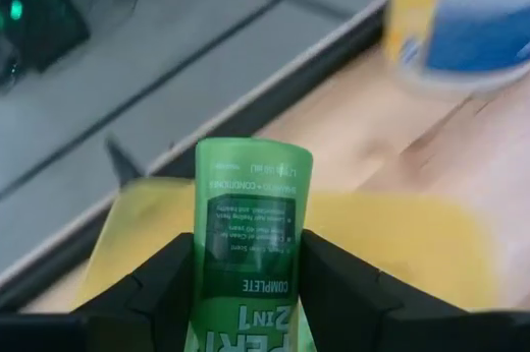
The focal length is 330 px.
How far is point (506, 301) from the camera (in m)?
0.18
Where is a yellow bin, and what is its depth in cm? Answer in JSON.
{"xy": [398, 242], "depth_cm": 21.0}
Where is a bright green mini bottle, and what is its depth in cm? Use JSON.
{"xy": [252, 227], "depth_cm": 8.5}
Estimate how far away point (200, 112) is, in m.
1.81
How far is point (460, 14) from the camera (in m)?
0.20
